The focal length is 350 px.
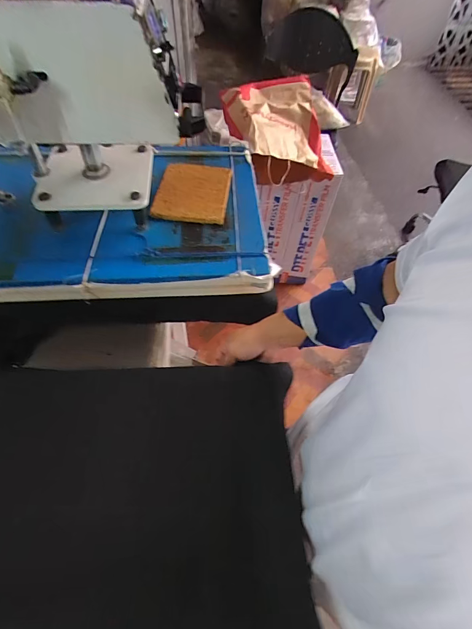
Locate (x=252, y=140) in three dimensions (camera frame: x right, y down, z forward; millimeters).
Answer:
(54, -580, 1166)

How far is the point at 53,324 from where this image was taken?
662 millimetres

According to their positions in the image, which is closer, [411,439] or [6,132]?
[411,439]

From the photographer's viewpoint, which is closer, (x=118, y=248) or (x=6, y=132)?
(x=6, y=132)

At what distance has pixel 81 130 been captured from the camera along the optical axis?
502mm

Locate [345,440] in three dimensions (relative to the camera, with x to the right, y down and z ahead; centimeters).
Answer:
(10.3, 11.8, 32.8)

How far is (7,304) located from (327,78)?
233.4cm

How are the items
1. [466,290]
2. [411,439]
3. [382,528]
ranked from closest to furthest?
[466,290]
[411,439]
[382,528]

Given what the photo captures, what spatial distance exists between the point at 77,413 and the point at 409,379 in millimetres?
464

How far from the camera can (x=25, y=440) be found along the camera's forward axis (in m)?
0.491

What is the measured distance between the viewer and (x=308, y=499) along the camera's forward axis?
447 millimetres

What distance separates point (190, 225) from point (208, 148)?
264 mm

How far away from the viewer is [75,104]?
0.467 metres

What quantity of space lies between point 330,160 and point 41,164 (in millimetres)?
1124

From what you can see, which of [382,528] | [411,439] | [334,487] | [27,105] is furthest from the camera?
[27,105]

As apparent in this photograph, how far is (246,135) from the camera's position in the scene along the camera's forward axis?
1.201 meters

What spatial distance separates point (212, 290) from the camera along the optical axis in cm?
62.4

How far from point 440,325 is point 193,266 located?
17.33 inches

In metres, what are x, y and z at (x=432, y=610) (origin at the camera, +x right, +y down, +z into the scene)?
(0.120, 0.181, 0.213)

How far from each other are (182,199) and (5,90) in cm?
32.3

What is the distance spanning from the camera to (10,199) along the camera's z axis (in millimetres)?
666

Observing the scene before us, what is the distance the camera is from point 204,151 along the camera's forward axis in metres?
0.804

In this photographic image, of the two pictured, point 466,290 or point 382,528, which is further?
point 382,528
